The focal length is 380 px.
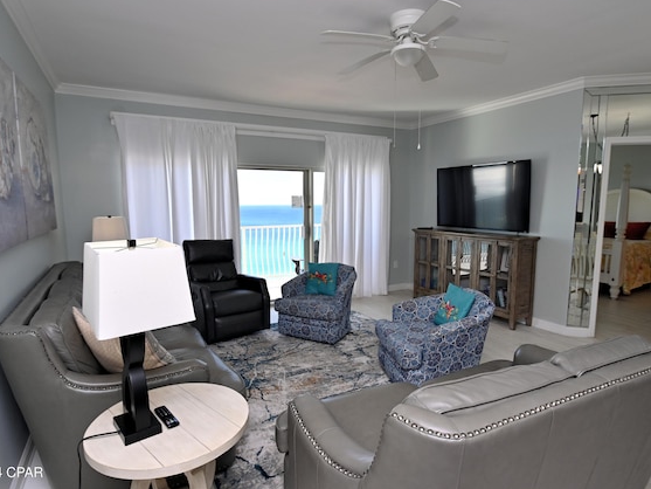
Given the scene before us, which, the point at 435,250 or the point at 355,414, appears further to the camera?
the point at 435,250

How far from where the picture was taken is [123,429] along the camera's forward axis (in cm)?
139

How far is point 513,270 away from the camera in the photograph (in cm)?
418

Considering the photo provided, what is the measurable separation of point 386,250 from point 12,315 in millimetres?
4822

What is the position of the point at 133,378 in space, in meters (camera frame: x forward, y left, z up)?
(1.40, 0.70, -0.49)

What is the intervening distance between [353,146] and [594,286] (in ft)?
11.4

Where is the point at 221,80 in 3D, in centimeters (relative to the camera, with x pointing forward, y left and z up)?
(386, 105, 167)

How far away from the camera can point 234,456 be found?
2103 millimetres

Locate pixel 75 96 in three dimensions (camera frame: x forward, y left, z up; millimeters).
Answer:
(4106, 2670, 1581)

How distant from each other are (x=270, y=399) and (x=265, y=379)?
320mm

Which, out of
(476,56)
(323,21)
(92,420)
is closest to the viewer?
(92,420)

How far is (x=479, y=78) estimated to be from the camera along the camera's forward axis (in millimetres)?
3746

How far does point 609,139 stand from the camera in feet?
12.6

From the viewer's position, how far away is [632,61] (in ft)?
10.7

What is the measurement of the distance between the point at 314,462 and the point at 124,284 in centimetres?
90

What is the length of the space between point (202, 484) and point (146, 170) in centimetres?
383

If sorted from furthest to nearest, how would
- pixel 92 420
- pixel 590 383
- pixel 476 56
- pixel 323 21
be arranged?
1. pixel 476 56
2. pixel 323 21
3. pixel 92 420
4. pixel 590 383

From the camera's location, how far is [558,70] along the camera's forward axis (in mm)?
3508

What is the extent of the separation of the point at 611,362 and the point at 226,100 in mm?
4620

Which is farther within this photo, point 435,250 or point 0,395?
point 435,250

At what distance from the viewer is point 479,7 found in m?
2.32

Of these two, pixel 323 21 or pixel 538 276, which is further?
pixel 538 276

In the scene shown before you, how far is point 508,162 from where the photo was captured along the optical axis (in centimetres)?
446
